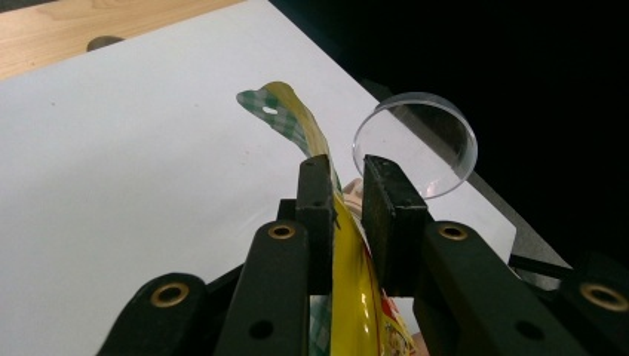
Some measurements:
distance camera the point at (362, 125)
(1) 21 cm
(2) 40 cm
Answer: 1
distance camera the bag at (349, 295)
(1) 6 cm
(2) 4 cm
(3) 9 cm
(4) 13 cm
Answer: 3
distance camera the point at (257, 146)
(1) 79 cm
(2) 52 cm
(3) 34 cm
Answer: 3
distance camera the point at (192, 111)
(1) 23 cm
(2) 16 cm
(3) 33 cm
(4) 11 cm
Answer: 3
